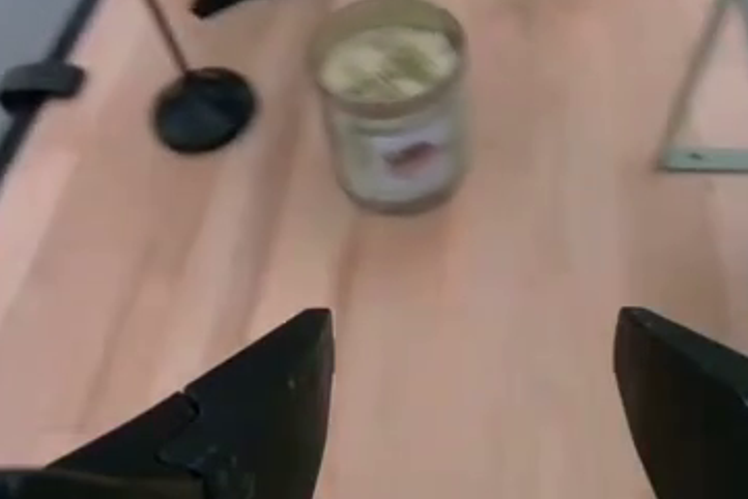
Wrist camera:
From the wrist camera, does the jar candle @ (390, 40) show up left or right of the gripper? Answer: left
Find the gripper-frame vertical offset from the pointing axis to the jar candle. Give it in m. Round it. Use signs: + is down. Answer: -0.02
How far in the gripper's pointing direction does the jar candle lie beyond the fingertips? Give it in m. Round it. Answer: 0.25
